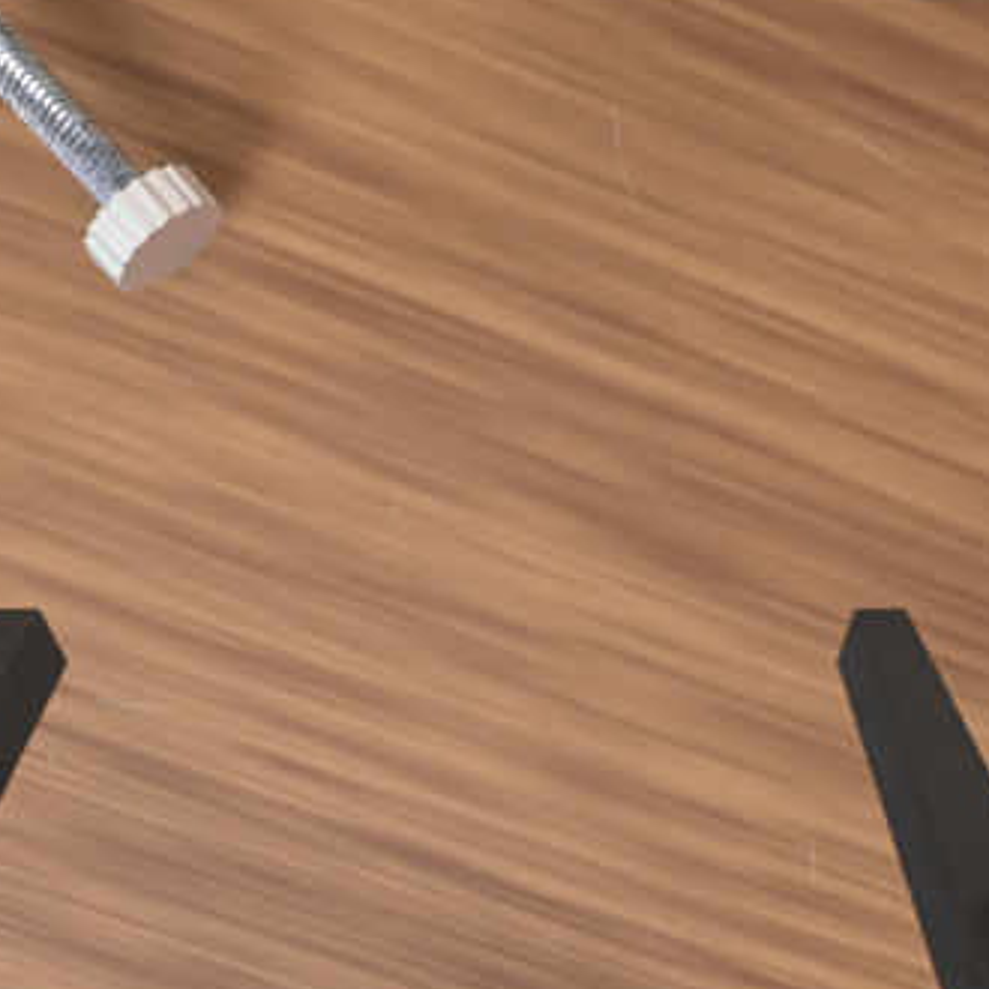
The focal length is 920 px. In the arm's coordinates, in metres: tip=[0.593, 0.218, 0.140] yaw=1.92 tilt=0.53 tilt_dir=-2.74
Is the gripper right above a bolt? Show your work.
Bolt: pixel (142, 211)
Where the gripper would land: (485, 542)
Error right in the picture: about -0.045 m
Error up in the picture: about 0.051 m
Picture right, in the arm's axes = (cos(yaw), sin(yaw)) = (cos(1.92), sin(1.92)) = (-0.342, 0.940)
Picture up, in the arm's axes = (-sin(yaw), cos(yaw)) = (-0.940, -0.342)
Move = error right * picture right + error up * picture up = -0.045 * (-0.342, 0.940) + 0.051 * (-0.940, -0.342) = (-0.033, -0.060) m
New position = tip + move = (0.593, 0.218) + (-0.033, -0.060) = (0.560, 0.158) m
Distance to move = sqrt((-0.033)^2 + (-0.060)^2) = 0.068 m
Lined up (within 0.02 m)? 0.068 >= 0.02, so no
